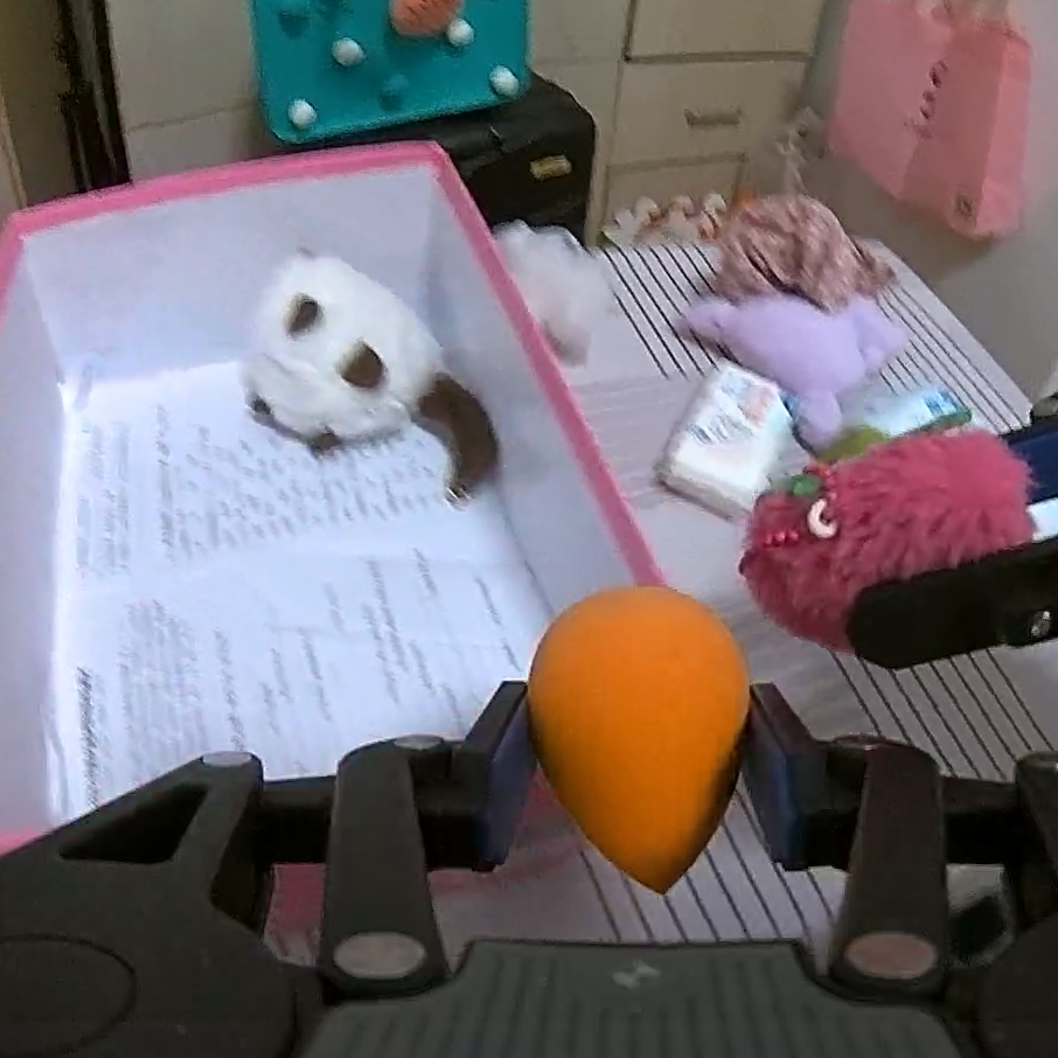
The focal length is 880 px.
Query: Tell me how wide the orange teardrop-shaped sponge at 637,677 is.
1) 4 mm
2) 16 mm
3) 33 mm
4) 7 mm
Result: 3
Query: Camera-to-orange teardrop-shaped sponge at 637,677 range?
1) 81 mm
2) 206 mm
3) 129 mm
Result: 3
